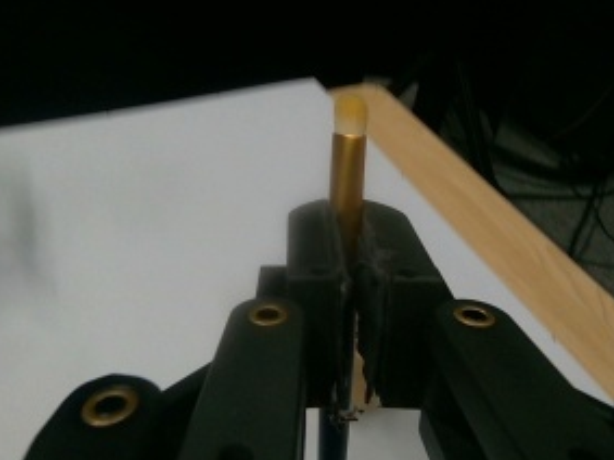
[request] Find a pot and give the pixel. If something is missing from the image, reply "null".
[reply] null
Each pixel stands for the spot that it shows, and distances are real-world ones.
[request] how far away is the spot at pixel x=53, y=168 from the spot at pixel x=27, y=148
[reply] 1.7 in
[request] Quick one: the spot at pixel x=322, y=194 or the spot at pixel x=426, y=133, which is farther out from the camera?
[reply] the spot at pixel x=426, y=133
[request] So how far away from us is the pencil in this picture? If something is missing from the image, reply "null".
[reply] 3.7 in
